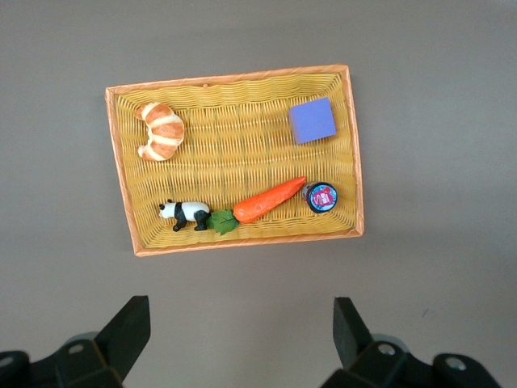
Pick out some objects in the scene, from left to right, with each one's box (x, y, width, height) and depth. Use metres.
- yellow wicker basket: [106, 65, 258, 191]; 0.569 m
- toy croissant: [135, 102, 49, 59]; 0.517 m
- panda figurine: [159, 200, 52, 32]; 0.551 m
- orange toy carrot: [207, 176, 99, 58]; 0.549 m
- blue block: [288, 97, 48, 47]; 0.502 m
- small round jar: [302, 182, 36, 31]; 0.496 m

